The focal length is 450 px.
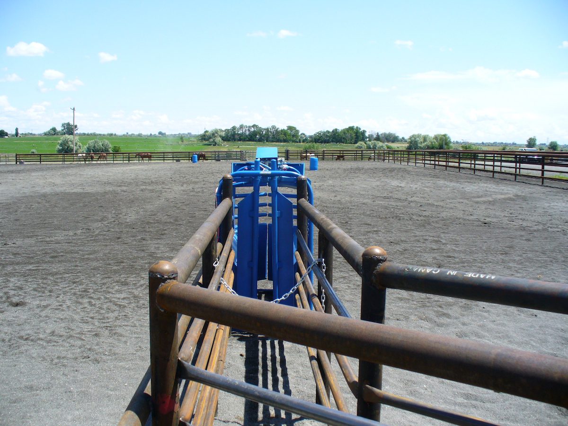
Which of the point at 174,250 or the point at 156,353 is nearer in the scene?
the point at 156,353

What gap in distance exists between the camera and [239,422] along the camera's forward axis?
3.02 m

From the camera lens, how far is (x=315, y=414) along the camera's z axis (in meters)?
1.21

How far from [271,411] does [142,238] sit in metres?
6.15

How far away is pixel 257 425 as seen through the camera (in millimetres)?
3004

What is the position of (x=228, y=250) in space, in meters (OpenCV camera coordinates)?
(-0.45, 0.30, 3.61)

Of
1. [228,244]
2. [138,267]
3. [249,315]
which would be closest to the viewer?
[249,315]

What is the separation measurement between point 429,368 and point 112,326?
4.27 metres

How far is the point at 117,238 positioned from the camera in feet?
28.6

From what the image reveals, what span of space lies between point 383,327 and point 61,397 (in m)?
3.14

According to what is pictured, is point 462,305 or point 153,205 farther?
point 153,205

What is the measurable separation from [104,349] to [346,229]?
231 inches

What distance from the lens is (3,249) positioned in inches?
310

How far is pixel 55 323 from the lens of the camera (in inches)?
183

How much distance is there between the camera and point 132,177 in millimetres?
22984

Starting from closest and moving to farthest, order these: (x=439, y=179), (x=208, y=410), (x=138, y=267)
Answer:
1. (x=208, y=410)
2. (x=138, y=267)
3. (x=439, y=179)

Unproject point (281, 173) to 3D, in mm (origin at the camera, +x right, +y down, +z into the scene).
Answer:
(-21, -389, 4414)

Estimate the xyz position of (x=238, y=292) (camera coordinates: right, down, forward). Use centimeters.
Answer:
(-44, 78, 441)

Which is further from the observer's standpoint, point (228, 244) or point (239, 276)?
point (239, 276)

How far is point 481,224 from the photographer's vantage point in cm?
988

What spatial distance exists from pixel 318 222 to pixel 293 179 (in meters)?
1.87

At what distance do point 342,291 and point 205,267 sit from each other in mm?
2907

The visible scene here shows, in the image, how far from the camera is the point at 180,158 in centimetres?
4453
